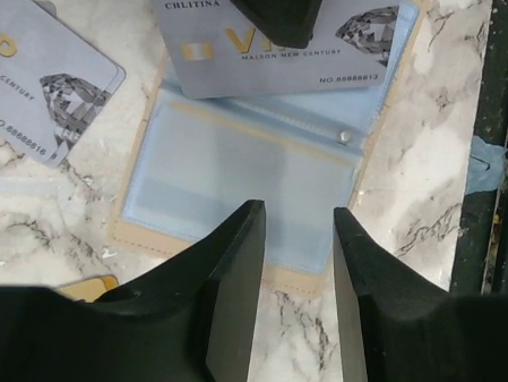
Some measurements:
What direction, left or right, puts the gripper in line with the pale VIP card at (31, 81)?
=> left
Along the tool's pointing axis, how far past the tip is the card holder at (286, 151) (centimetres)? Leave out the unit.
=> 5.7
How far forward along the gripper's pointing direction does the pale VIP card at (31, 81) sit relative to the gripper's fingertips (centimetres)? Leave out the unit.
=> 6.4
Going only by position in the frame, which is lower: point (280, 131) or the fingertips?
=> the fingertips
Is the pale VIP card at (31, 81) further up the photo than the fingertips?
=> yes
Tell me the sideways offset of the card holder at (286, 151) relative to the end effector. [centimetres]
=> left: 0.6
